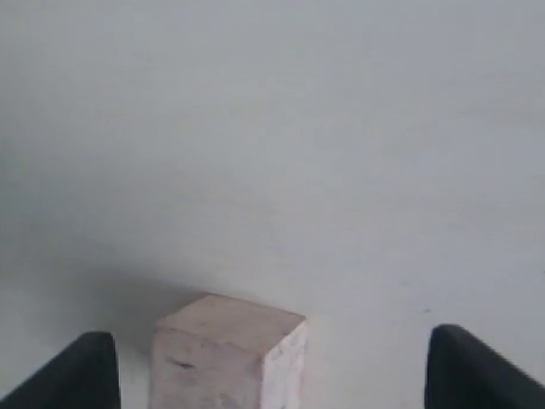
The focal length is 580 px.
| forward reach from fingertips to the smallest bare wood cube | 4.8 cm. |
| sideways offset of the smallest bare wood cube from fingertips | Left by 1.2 cm. |
